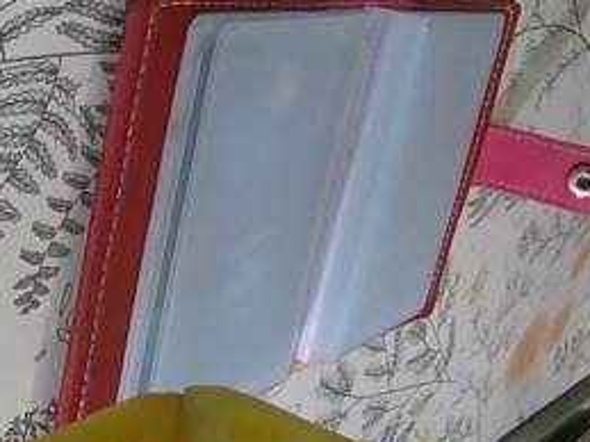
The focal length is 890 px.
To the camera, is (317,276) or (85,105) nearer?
(85,105)

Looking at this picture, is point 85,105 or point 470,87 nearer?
point 85,105

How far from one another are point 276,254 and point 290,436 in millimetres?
124

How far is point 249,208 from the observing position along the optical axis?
7.43 inches

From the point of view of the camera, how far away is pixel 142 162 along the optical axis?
15.8 centimetres

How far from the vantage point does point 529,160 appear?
0.298 m

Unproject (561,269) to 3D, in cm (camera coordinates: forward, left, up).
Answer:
(44.6, -12.4, -2.1)

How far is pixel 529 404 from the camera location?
49.8 centimetres

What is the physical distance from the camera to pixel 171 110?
15.7 cm

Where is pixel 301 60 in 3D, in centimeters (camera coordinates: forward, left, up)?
(18.2, -0.1, 3.3)

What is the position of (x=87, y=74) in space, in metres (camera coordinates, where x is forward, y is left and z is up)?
(0.148, 0.036, 0.025)

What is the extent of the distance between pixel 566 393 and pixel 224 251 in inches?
17.29

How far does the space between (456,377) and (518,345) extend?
0.065 meters

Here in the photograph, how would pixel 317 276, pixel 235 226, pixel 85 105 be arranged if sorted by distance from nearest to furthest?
pixel 85 105 < pixel 235 226 < pixel 317 276

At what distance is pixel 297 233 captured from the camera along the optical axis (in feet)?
0.685

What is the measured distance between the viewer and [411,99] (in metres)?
0.226

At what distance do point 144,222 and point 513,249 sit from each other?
238 mm

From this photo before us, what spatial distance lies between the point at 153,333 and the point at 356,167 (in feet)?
0.227

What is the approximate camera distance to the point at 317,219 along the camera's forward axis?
0.705 ft

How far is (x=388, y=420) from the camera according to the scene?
0.337m

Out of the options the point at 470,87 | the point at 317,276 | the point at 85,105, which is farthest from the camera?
the point at 470,87

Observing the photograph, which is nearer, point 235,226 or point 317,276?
point 235,226

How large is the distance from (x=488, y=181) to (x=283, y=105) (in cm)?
13.8
